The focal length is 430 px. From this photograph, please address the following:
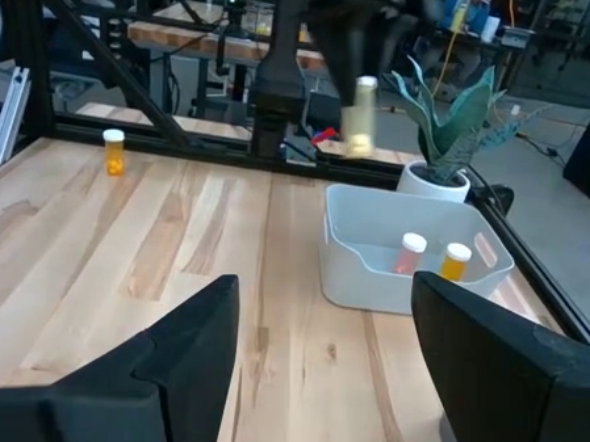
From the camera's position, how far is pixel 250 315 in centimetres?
42.2

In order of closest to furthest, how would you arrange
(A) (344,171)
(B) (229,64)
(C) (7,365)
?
(C) (7,365) → (A) (344,171) → (B) (229,64)

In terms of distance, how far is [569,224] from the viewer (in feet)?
8.569

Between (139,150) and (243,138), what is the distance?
183mm

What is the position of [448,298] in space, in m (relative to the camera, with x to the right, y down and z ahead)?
(0.032, 0.016, 0.088)

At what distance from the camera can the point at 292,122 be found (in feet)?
2.251

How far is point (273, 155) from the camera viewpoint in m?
0.697

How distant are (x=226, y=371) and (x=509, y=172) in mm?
3539

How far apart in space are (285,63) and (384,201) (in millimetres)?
252

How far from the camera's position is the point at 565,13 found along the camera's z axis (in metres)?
3.944

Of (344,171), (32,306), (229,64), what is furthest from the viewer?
(229,64)

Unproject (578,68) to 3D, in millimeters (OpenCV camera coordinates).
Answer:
(2773, -1488, 4153)

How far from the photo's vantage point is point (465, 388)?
3.19 inches

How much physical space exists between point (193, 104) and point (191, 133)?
5.287 ft

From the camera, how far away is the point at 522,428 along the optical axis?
65 mm

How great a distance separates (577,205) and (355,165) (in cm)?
281.1

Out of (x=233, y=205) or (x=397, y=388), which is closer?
(x=397, y=388)

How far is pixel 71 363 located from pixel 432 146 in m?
0.472

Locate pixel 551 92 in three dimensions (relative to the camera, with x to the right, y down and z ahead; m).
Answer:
(2.580, -1.296, 4.285)

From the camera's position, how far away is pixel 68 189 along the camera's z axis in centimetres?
56.0

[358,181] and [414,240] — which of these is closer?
[414,240]

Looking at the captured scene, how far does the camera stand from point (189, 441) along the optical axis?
69 mm
